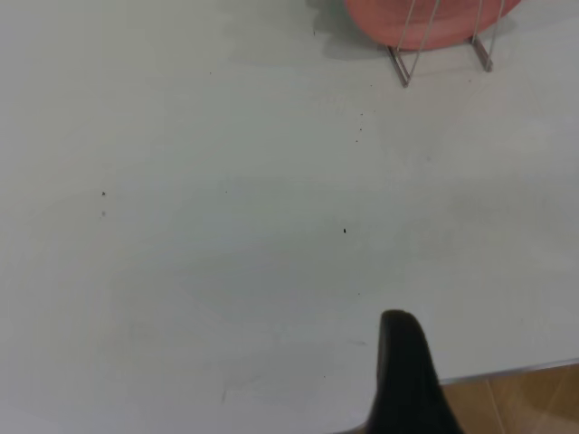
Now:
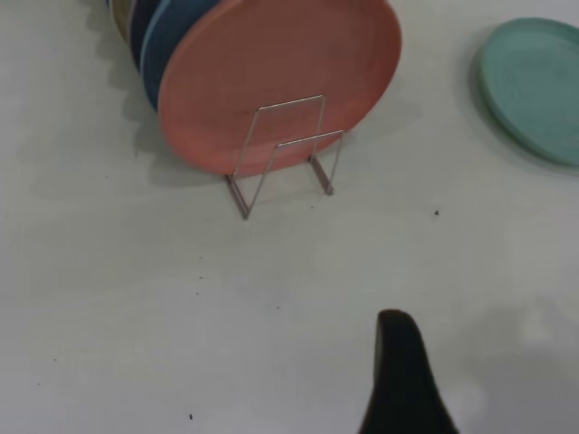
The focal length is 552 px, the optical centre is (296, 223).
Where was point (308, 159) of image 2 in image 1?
[469, 40]
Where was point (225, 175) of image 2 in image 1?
[389, 50]
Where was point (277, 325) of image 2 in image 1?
[427, 172]
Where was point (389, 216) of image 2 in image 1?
[548, 92]
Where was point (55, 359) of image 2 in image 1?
[242, 176]
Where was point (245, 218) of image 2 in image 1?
[405, 86]
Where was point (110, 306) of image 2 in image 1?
[286, 143]
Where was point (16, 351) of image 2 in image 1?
[214, 167]
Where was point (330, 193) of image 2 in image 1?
[488, 69]
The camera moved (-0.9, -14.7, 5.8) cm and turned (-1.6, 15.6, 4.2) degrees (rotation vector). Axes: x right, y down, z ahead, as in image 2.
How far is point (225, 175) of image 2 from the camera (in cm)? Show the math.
Same point in image 1: (389, 50)
Lens distortion: small
With the camera's turn undone = (389, 50) rotated by (1.6, -15.6, -4.2) degrees = (224, 33)
Disparity in y = 33 - 175 = -142 px
Pixels from centre = 33 - 223 = -190 px
Depth = (focal length * move down - pixels from centre * move ahead) / disparity = (552 * (-14.7) - (-190) * 5.8) / (-142) = (-8114.4 - (-1102)) / (-142) = -7012.4 / (-142) = 49.4 cm
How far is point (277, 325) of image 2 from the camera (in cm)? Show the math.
Same point in image 1: (427, 172)
Lens distortion: small
With the camera's turn undone = (427, 172) rotated by (1.6, -15.6, -4.2) degrees = (270, 154)
Disparity in y = 154 - 325 = -171 px
Pixels from centre = 154 - 223 = -69 px
Depth = (focal length * move down - pixels from centre * move ahead) / disparity = (552 * (-14.7) - (-69) * 5.8) / (-171) = (-8114.4 - (-400.2)) / (-171) = -7714.2 / (-171) = 45.1 cm
